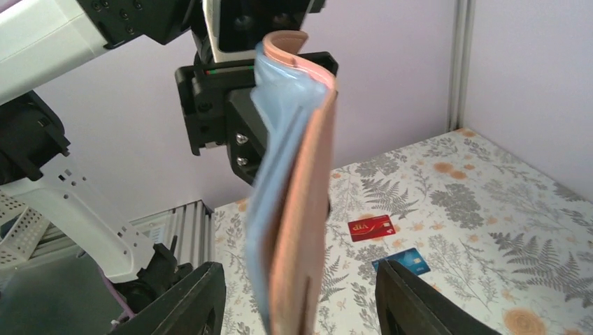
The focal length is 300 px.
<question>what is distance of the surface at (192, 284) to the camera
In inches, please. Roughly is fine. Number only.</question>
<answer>3</answer>
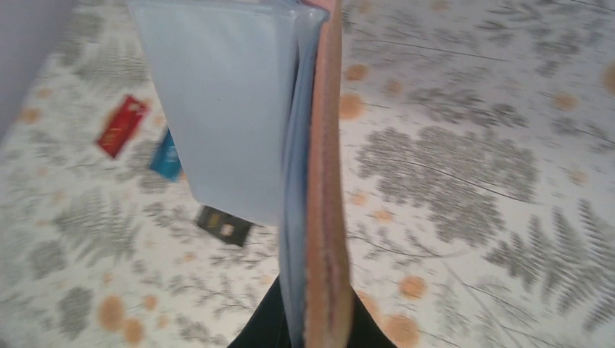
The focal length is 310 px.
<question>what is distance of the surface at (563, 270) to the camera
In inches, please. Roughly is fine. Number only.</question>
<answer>10</answer>
